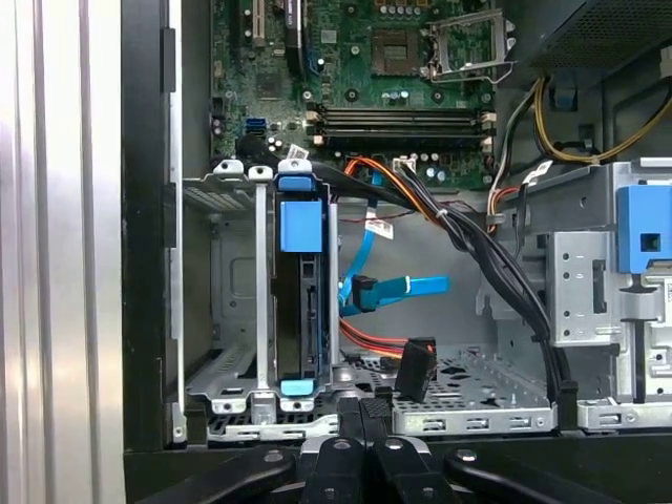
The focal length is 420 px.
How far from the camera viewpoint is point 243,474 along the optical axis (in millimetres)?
98

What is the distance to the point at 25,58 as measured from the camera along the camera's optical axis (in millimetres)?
367

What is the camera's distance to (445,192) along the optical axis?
0.37m

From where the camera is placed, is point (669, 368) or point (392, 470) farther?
point (669, 368)

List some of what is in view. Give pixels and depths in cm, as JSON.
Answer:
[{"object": "disk", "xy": [299, 303], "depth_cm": 22.0}]

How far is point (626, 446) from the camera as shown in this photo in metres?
0.21

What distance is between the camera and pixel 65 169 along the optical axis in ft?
1.21

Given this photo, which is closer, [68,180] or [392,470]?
[392,470]

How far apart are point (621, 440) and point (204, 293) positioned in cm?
28.8

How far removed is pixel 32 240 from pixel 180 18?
0.27m

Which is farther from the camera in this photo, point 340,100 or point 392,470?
point 340,100

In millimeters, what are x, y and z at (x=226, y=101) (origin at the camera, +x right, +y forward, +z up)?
(-91, 351, 131)

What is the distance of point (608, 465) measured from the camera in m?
0.21

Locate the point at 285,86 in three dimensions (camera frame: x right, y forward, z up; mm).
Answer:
(-42, 356, 146)

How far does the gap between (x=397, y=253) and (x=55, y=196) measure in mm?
310

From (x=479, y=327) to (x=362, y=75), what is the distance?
9.75 inches

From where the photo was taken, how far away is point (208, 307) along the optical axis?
34.9cm

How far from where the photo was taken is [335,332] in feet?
0.74
